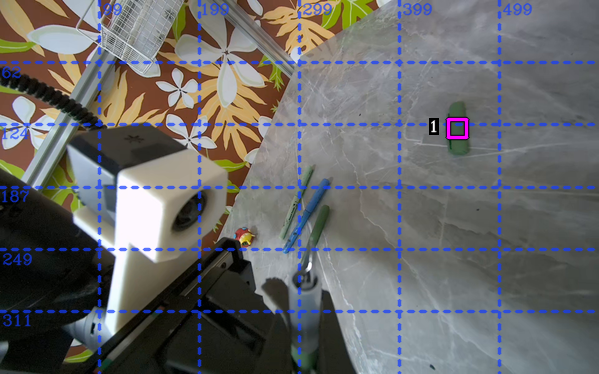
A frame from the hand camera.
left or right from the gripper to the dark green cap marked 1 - Right.
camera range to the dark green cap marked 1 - 219mm.
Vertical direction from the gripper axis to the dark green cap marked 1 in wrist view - Up.
